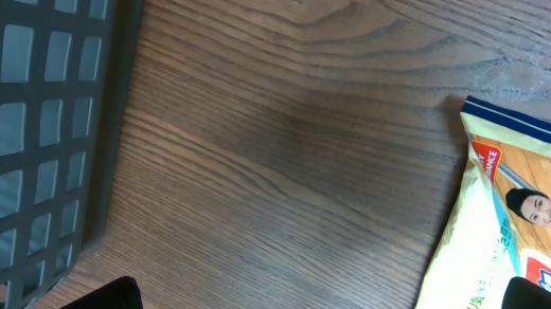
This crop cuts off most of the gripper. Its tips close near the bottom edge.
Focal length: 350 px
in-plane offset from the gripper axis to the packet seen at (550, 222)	right: 13.3 cm; down: 3.7 cm
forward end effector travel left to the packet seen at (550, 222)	9.1 cm
